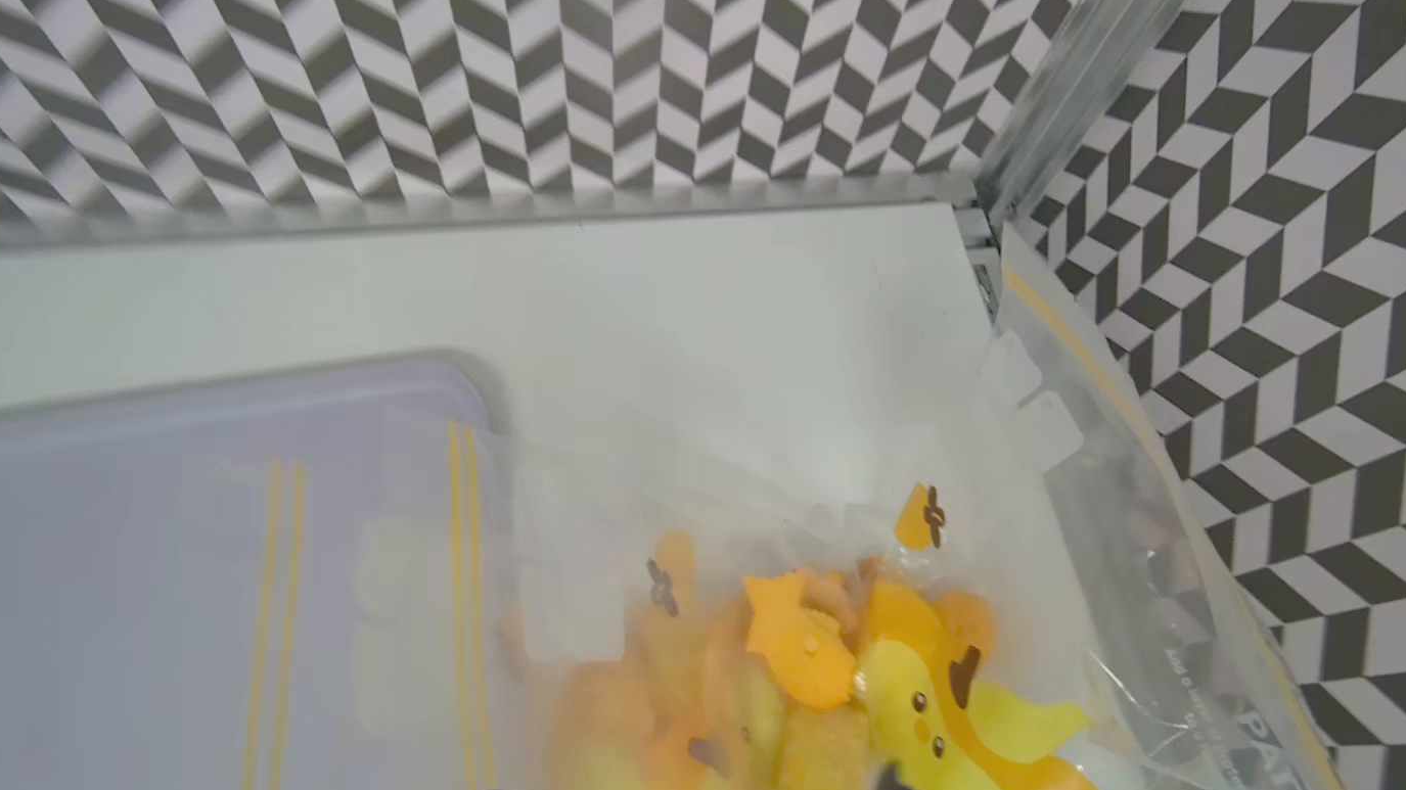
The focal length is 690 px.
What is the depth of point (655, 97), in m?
0.379
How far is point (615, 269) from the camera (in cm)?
40.5
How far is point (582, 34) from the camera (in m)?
0.344
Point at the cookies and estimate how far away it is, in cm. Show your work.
Pixel: (795, 649)
Edge pixels: (765, 661), (831, 618)
Apparent span = sqrt((831 - 765)**2 + (661 - 618)**2) = 79 px
True span ~ 3.3 cm
Distance = focal length * true span / apparent span = 690 * 3.3 / 79 = 28.8 cm
